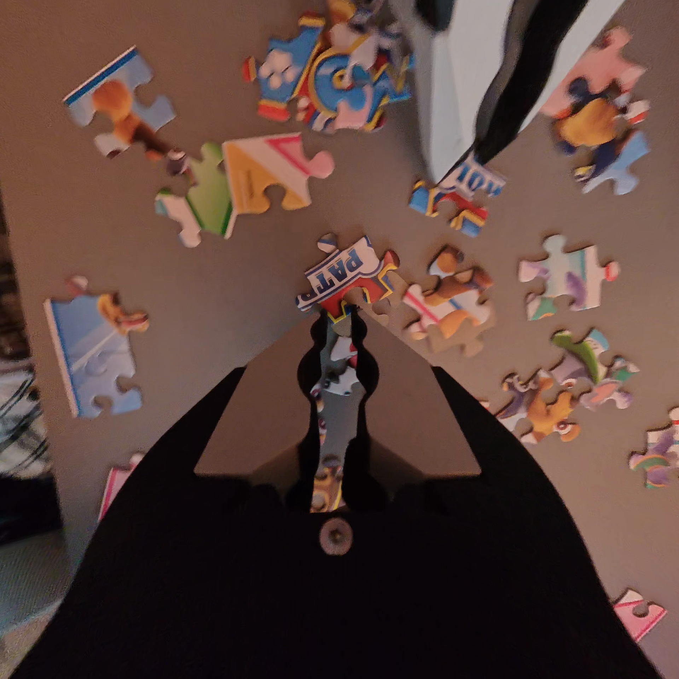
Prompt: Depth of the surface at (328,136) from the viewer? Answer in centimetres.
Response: Somewhere near 14.1 cm.

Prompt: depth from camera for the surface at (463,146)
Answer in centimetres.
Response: 11.2 cm, roughly.

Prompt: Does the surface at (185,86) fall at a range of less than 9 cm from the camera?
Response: No

